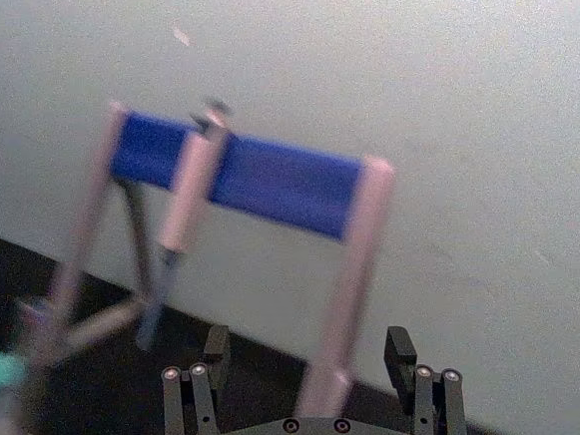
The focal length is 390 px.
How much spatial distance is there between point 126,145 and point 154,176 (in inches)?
1.93

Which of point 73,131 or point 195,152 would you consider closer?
point 195,152

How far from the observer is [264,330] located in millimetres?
522

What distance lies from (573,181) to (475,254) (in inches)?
4.45

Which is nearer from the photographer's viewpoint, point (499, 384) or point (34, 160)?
point (499, 384)

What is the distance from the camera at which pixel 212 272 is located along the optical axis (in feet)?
1.748

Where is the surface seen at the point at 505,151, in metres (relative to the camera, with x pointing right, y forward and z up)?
(0.213, 0.385, 0.066)

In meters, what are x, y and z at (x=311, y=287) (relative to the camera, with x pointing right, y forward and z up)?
(0.027, 0.487, -0.087)

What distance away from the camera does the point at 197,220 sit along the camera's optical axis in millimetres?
357

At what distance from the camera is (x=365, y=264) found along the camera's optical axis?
1.035 feet

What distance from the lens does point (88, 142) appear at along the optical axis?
569 millimetres

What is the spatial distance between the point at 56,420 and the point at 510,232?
466mm

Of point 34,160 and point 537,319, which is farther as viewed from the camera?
point 34,160

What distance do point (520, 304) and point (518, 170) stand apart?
0.140m

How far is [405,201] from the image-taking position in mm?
426

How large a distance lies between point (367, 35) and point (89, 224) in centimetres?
35.1

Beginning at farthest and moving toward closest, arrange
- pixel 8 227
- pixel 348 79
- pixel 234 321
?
pixel 8 227 → pixel 234 321 → pixel 348 79

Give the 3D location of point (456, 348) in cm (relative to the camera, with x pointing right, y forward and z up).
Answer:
(18.5, 43.5, -14.6)

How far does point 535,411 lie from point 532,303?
120mm

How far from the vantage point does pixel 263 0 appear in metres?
0.441

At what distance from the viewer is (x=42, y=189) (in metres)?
0.619

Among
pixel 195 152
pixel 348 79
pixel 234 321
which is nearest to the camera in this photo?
pixel 195 152

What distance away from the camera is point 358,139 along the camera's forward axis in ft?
1.419
